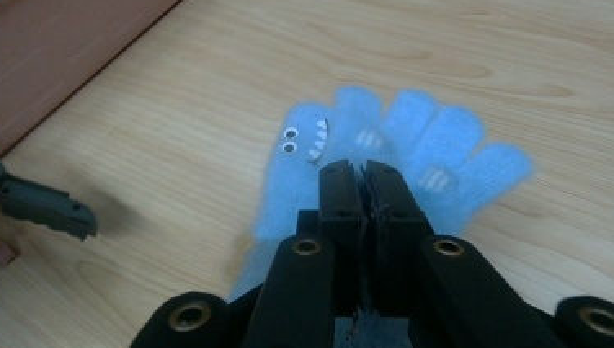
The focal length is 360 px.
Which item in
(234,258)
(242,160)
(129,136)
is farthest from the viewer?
(129,136)

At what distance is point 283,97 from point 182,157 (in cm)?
7.7

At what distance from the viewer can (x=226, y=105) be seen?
0.799 feet

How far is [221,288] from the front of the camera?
178 mm

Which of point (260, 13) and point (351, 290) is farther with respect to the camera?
point (260, 13)

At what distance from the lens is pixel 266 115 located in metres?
0.235

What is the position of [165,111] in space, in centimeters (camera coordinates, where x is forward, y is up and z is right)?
(24.7, 4.3, -9.7)

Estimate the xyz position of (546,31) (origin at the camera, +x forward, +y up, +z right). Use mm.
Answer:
(246, 102, 172)

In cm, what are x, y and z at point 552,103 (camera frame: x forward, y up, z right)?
(21.2, 4.3, 15.2)

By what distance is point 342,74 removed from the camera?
0.247 m

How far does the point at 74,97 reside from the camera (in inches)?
10.48

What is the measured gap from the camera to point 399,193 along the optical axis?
0.294 ft

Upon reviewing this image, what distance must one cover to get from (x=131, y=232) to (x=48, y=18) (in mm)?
149

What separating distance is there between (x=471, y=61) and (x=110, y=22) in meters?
0.262

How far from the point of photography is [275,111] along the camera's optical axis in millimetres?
235

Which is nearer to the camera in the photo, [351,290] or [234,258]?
[351,290]

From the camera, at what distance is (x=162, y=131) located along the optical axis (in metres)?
0.238

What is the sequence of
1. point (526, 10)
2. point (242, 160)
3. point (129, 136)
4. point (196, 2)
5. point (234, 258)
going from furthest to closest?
point (196, 2), point (526, 10), point (129, 136), point (242, 160), point (234, 258)

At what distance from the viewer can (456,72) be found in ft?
0.773

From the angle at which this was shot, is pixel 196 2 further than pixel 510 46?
Yes

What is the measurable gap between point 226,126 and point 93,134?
9.2 centimetres

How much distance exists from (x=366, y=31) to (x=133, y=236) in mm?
212

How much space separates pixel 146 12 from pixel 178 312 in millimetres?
299
